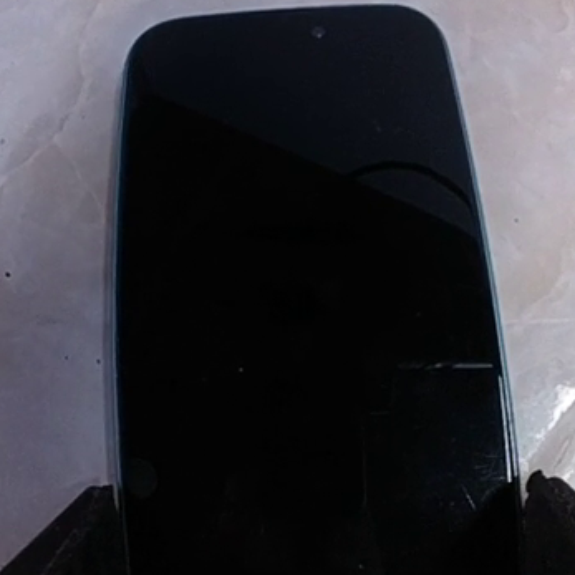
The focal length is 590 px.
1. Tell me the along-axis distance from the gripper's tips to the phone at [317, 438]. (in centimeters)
1.0 centimeters
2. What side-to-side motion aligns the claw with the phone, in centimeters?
0.1 centimeters left
